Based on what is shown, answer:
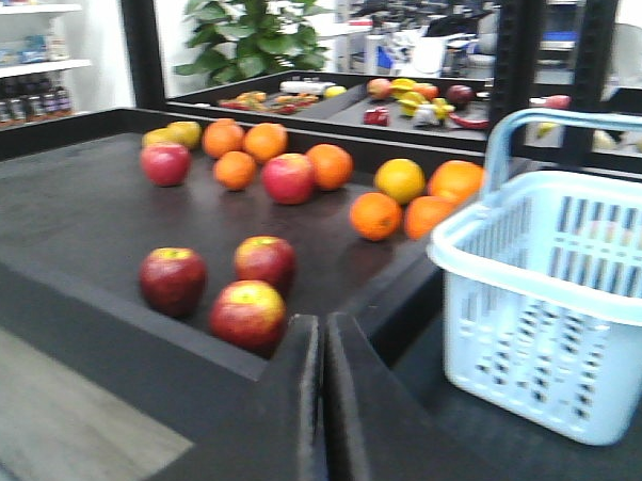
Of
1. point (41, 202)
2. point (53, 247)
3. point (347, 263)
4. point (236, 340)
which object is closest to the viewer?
point (236, 340)

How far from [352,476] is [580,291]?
0.355 m

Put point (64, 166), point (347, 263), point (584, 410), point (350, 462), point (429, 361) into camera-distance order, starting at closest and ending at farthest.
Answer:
point (350, 462) < point (584, 410) < point (429, 361) < point (347, 263) < point (64, 166)

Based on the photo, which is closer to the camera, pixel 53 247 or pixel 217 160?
pixel 53 247

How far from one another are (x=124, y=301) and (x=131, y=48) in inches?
45.81

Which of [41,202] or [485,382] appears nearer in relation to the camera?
[485,382]

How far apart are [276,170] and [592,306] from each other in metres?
0.650

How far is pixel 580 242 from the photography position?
0.624 metres

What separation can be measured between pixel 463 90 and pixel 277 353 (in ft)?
5.573

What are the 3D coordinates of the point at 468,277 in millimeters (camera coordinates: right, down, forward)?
(118, 30, 428)

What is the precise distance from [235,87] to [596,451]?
1726 millimetres

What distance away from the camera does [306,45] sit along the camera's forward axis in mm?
2962

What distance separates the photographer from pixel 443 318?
602 millimetres

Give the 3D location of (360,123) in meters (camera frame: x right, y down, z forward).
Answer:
(0.119, -0.353, 1.576)

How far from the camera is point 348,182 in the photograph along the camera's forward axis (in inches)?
42.82

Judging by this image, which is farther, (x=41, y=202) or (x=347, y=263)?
(x=41, y=202)

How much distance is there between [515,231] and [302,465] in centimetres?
58.5

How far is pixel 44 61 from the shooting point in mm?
3039

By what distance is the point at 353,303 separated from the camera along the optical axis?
1.741ft

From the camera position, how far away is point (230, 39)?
291.9cm

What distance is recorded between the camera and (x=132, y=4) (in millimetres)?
1437

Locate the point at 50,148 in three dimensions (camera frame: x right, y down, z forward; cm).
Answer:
(-70.9, -24.1, 138.8)

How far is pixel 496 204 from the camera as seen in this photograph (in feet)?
1.819
